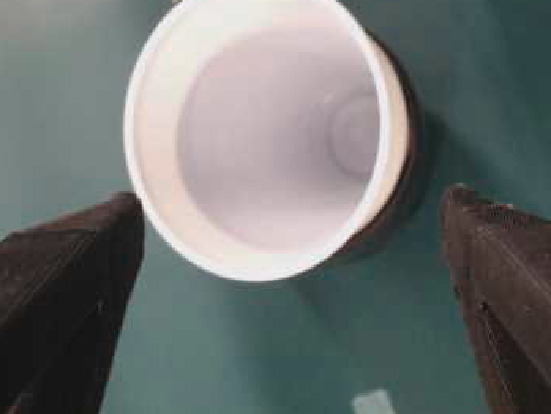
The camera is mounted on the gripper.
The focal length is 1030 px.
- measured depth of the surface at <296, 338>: 13.8 in
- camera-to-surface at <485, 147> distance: 13.4 in
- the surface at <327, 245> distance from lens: 10.1 in
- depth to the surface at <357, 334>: 13.6 in
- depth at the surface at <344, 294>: 13.7 in
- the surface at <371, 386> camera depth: 13.5 in
